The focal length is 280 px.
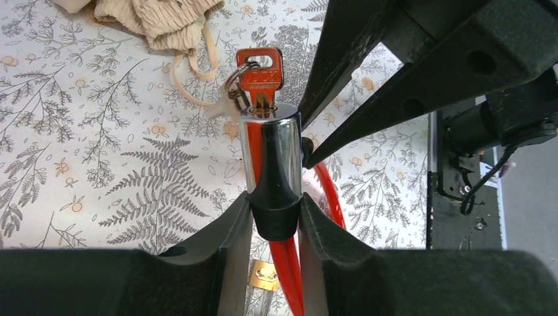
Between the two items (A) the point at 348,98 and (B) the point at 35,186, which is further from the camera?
(A) the point at 348,98

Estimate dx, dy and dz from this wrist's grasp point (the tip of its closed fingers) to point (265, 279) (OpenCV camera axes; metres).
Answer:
(-0.013, 0.101, 0.136)

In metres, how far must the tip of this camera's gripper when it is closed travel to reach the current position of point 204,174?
0.182

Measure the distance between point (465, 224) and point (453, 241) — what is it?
34 mm

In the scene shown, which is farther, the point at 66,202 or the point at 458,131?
the point at 458,131

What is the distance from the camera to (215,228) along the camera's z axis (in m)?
0.093

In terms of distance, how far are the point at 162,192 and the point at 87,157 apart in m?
0.082

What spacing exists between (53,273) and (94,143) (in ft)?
1.008

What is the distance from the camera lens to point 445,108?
439 mm

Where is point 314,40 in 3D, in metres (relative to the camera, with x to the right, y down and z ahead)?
(0.051, -0.179, 0.419)

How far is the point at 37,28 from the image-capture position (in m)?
0.308

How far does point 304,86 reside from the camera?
387 millimetres

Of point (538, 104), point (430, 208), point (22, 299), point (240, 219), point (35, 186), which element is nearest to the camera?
point (22, 299)

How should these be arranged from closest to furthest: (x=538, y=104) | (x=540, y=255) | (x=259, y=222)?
(x=259, y=222), (x=538, y=104), (x=540, y=255)

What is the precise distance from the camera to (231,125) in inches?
13.35

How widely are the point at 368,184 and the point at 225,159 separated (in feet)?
0.609

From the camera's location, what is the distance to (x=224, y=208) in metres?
0.307

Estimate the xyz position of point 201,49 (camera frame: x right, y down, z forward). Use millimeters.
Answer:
(-101, -143, 359)

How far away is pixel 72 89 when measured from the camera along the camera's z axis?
29.9 centimetres

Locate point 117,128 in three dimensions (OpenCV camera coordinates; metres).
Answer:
(-0.174, -0.035, 0.300)

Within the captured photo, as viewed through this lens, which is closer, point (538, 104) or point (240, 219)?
point (240, 219)

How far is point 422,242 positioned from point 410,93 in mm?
325

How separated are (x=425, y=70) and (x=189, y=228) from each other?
0.264 m

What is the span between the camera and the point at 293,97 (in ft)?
1.235

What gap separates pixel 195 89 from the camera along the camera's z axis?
340mm

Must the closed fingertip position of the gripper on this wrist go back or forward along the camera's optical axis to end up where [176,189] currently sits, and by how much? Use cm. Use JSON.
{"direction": "forward", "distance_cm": 15.0}

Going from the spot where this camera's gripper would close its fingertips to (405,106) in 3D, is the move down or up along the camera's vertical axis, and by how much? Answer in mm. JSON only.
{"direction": "up", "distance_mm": 40}
